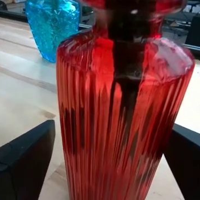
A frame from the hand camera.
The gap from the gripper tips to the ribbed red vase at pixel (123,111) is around 0.052 m.
